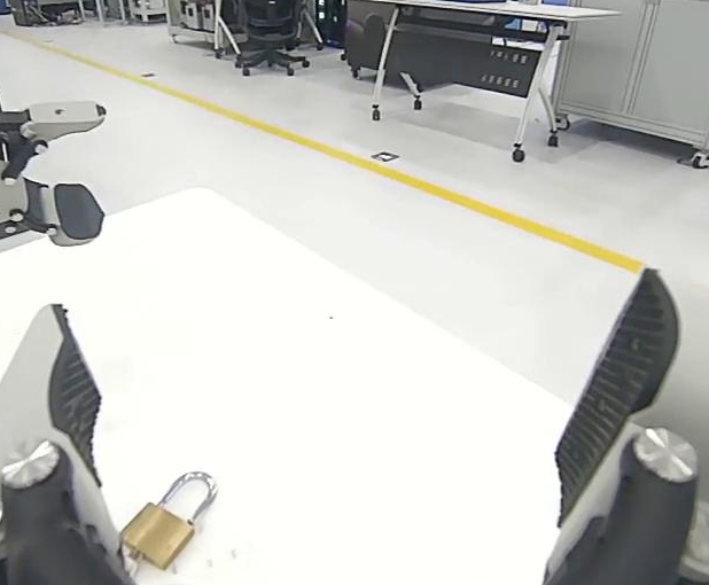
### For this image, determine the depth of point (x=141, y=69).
It's about 495.5 cm away.

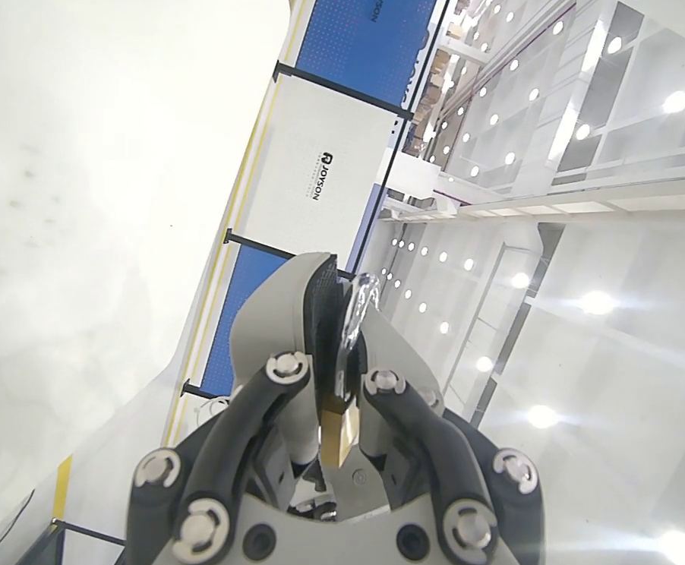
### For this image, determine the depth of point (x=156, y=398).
It's about 272.8 cm away.

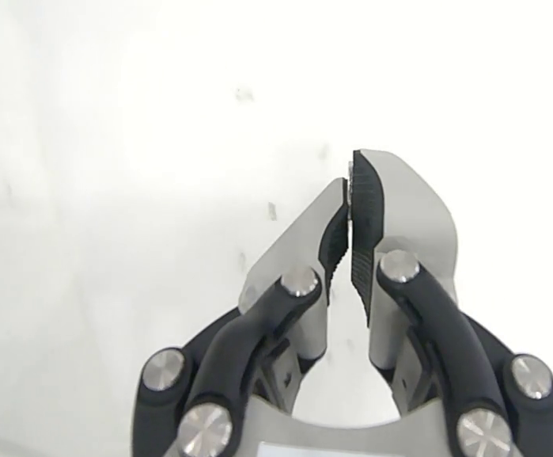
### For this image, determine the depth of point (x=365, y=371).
It's about 16.2 cm away.

